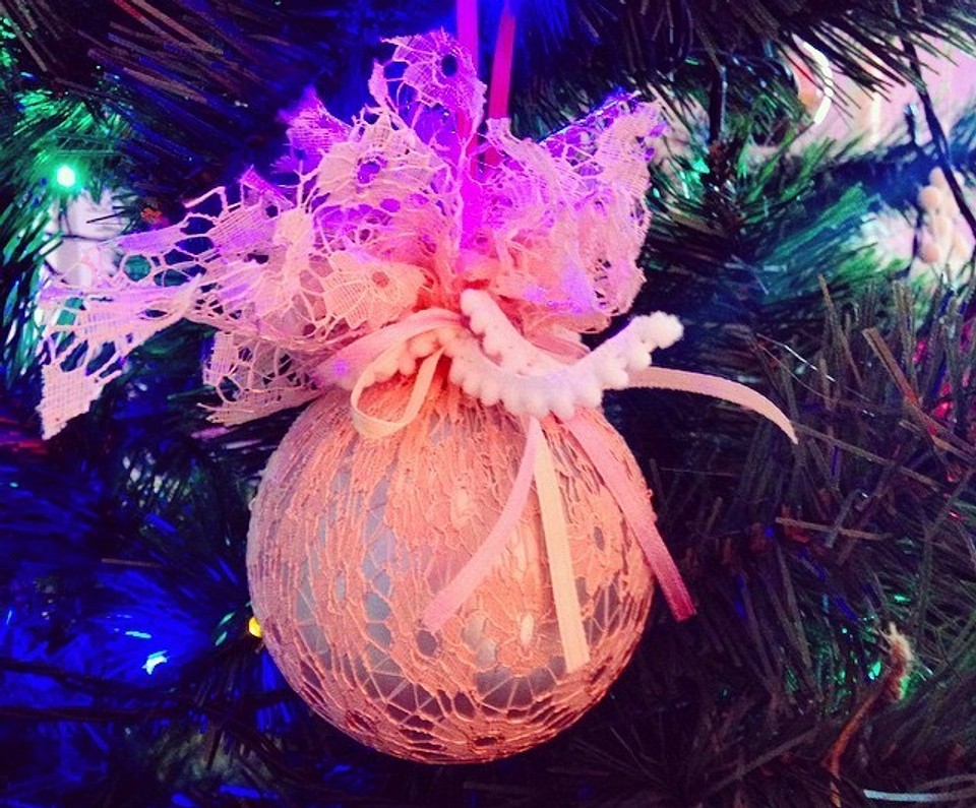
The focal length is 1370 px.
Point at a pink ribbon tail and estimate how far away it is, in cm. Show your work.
Location: (560, 561)
Edges: (534, 419), (576, 669)
Size in pixels = √((576 − 534)² + (669 − 419)²) = 254 px
Real size ≈ 5.0 cm
Distance = focal length × real size ÷ size in pixels = 1370 × 5.0 ÷ 254 = 27.0 cm
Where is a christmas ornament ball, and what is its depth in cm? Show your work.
Location: (409, 549)
Edges: (262, 482), (616, 674)
Size in pixels = √((616 − 262)² + (674 − 482)²) = 403 px
Real size ≈ 8.0 cm
Distance = focal length × real size ÷ size in pixels = 1370 × 8.0 ÷ 403 = 27.2 cm
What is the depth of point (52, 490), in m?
0.343
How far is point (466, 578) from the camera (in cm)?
26.0
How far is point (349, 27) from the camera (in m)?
0.307
